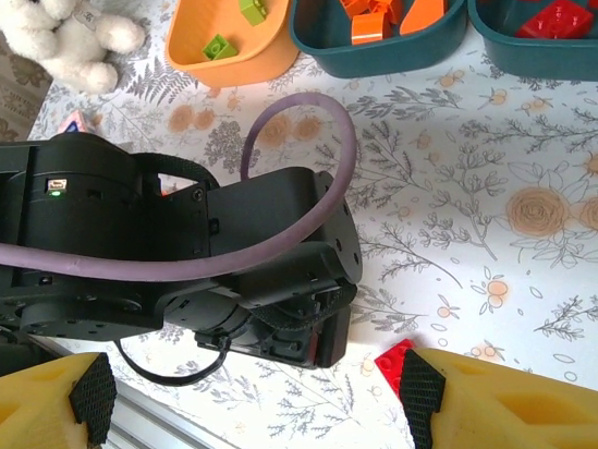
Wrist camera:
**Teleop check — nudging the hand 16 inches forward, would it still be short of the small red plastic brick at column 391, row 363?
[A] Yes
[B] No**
[B]

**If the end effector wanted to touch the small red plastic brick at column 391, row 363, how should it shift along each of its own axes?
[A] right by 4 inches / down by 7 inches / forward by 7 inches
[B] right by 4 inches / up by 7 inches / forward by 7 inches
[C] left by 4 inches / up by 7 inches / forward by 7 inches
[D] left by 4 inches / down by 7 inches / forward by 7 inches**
[A]

